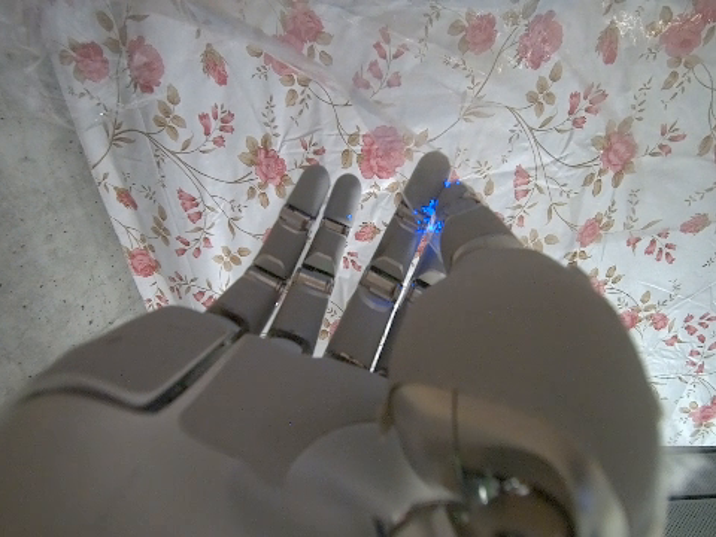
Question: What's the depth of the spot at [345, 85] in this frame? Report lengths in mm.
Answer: 534 mm.

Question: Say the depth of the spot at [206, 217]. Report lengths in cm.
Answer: 61.3 cm.

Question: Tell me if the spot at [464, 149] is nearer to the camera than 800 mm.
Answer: Yes.

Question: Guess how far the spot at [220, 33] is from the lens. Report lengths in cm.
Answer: 51.1 cm.

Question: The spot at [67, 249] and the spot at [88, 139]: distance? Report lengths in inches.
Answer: 8.2 in.

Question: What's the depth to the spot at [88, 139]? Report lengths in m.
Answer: 0.579 m.

